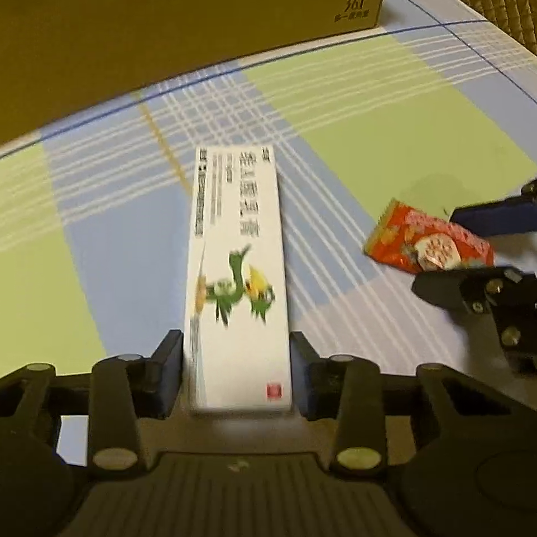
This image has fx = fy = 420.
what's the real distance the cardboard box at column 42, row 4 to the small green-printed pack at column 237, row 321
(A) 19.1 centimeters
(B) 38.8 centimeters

(A) 19.1 centimeters

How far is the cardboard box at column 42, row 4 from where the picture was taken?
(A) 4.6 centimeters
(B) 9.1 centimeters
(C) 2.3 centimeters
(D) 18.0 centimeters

(D) 18.0 centimeters

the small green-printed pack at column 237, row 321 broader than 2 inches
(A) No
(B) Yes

(A) No

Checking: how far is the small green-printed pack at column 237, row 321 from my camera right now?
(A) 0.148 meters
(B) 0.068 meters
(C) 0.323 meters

(A) 0.148 meters

